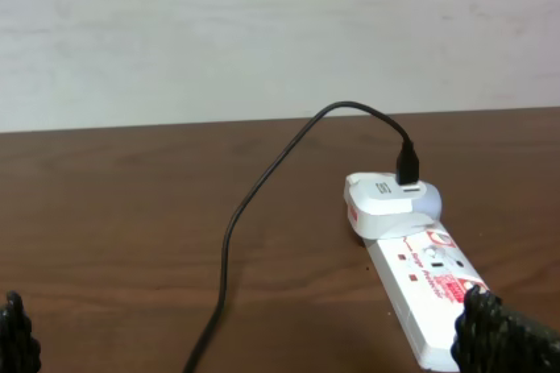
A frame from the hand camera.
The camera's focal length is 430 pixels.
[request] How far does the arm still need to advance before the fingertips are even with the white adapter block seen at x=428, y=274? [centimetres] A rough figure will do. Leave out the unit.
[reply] 17
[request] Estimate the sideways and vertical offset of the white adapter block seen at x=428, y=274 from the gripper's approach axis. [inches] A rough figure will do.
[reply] right by 5; down by 4
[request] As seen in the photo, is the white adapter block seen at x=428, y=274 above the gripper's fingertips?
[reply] yes
